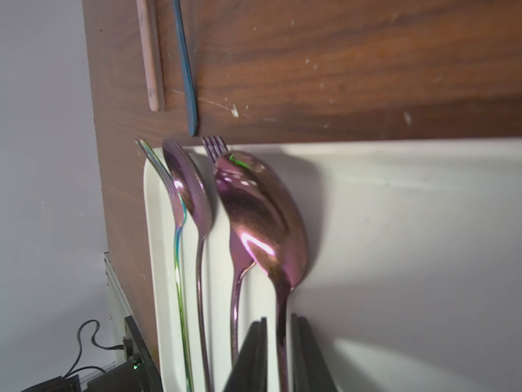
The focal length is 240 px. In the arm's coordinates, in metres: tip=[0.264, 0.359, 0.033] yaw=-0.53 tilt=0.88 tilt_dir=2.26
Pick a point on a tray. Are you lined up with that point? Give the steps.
Tray: pixel (440, 239)
Going straight down, the gripper lands at: (276, 329)
Offset right in the picture ~ 0.049 m
Offset up in the picture ~ 0.047 m
Picture right, in the arm's axes = (cos(yaw), sin(yaw)) = (cos(-0.53), sin(-0.53)) = (0.863, -0.506)
Picture up, in the arm's axes = (-sin(yaw), cos(yaw)) = (0.506, 0.863)
Move = offset right * picture right + offset up * picture up = 0.049 * (0.863, -0.506) + 0.047 * (0.506, 0.863) = (0.066, 0.016) m
Target = tip + move = (0.264, 0.359) + (0.066, 0.016) = (0.330, 0.375) m
Distance to move = sqrt(0.066**2 + 0.016**2) = 0.068 m
Lined up (within 0.02 m)? 0.068 >= 0.02, so no
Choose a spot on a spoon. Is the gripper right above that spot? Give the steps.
Spoon: pixel (263, 217)
Going straight down, the gripper lands at: (276, 329)
Offset right in the picture ~ 0.001 m
Offset up in the picture ~ 0.045 m
Picture right, in the arm's axes = (cos(yaw), sin(yaw)) = (cos(-0.53), sin(-0.53)) = (0.863, -0.506)
Picture up, in the arm's axes = (-sin(yaw), cos(yaw)) = (0.506, 0.863)
Move = offset right * picture right + offset up * picture up = 0.001 * (0.863, -0.506) + 0.045 * (0.506, 0.863) = (0.024, 0.038) m
Target = tip + move = (0.264, 0.359) + (0.024, 0.038) = (0.288, 0.397) m
Distance to move = sqrt(0.024**2 + 0.038**2) = 0.045 m
Lined up (within 0.02 m)? 0.045 >= 0.02, so no
